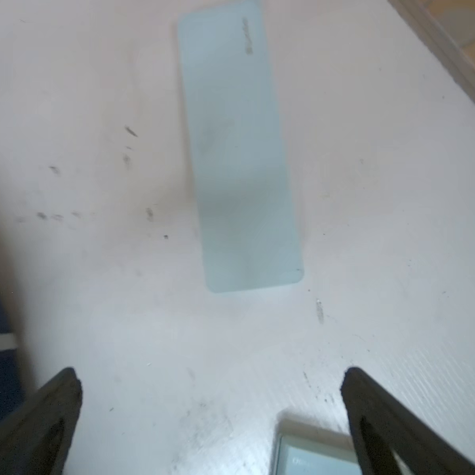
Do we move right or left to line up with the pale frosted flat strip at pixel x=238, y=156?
right
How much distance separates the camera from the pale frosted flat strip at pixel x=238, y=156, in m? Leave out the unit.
0.205
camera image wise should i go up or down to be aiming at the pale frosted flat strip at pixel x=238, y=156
up
